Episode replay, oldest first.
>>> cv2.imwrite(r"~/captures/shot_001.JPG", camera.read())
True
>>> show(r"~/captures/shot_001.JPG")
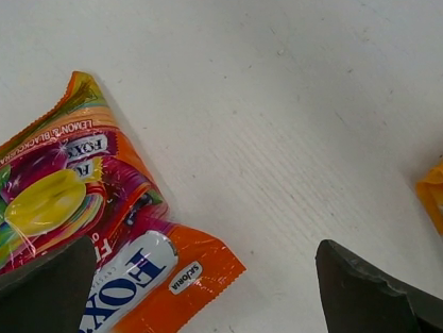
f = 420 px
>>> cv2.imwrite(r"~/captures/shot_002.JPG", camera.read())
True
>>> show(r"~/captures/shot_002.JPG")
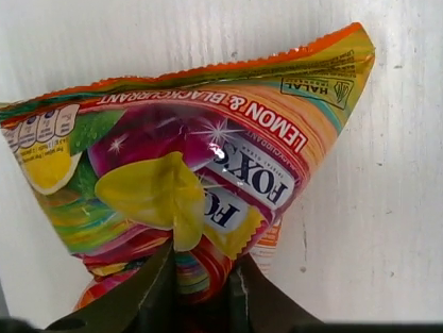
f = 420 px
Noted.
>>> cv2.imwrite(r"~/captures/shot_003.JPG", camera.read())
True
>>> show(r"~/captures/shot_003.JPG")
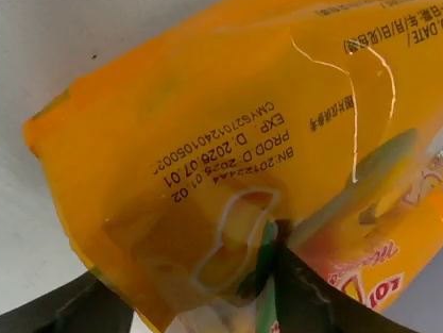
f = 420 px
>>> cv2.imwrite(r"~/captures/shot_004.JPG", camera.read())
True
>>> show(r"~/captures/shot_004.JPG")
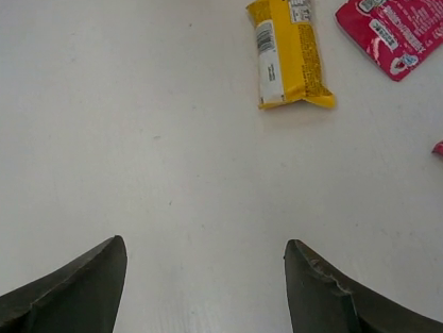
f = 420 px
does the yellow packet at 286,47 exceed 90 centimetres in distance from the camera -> no
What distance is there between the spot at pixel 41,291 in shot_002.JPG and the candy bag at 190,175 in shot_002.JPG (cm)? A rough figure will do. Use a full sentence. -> The actual distance between the spot at pixel 41,291 in shot_002.JPG and the candy bag at 190,175 in shot_002.JPG is close to 13 centimetres.
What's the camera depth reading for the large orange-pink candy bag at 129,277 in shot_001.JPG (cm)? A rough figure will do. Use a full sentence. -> Measured from the camera, the large orange-pink candy bag at 129,277 in shot_001.JPG is 23 centimetres away.
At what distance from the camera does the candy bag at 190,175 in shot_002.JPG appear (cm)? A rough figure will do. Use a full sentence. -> The candy bag at 190,175 in shot_002.JPG is at a depth of 12 centimetres.
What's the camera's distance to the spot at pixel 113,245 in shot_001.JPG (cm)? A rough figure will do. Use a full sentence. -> The camera sees the spot at pixel 113,245 in shot_001.JPG at a depth of 23 centimetres.
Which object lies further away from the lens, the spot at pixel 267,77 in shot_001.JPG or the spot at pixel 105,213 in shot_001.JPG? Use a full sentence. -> Comparing how far the spot at pixel 267,77 in shot_001.JPG and the spot at pixel 105,213 in shot_001.JPG are from the camera, the farther is the spot at pixel 267,77 in shot_001.JPG.
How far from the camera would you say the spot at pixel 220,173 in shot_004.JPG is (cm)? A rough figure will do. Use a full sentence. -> The picture puts the spot at pixel 220,173 in shot_004.JPG at a depth of 37 centimetres.
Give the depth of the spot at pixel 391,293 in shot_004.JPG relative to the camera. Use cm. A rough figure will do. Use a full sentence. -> The distance from the camera to the spot at pixel 391,293 in shot_004.JPG is 30 centimetres.
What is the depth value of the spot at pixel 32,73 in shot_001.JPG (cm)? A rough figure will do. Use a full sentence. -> The distance between the lens and the spot at pixel 32,73 in shot_001.JPG is 28 centimetres.
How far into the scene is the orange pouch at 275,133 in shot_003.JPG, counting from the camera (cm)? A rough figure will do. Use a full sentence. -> By my estimate, the orange pouch at 275,133 in shot_003.JPG is 10 centimetres from the camera.
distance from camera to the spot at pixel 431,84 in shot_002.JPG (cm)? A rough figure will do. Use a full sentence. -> Measured from the camera, the spot at pixel 431,84 in shot_002.JPG is 15 centimetres away.
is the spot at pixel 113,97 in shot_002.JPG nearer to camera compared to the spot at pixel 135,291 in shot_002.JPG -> no
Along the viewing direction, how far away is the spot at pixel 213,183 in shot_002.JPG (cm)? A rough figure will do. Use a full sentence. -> The picture puts the spot at pixel 213,183 in shot_002.JPG at a depth of 12 centimetres.
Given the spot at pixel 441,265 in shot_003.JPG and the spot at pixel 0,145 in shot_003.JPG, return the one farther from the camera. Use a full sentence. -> For the spot at pixel 441,265 in shot_003.JPG versus the spot at pixel 0,145 in shot_003.JPG, the deeper object is the spot at pixel 441,265 in shot_003.JPG.
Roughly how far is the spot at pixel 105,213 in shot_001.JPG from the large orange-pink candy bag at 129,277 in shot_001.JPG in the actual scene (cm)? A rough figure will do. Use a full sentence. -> The estimated distance from the large orange-pink candy bag at 129,277 in shot_001.JPG to the spot at pixel 105,213 in shot_001.JPG is 4 centimetres.
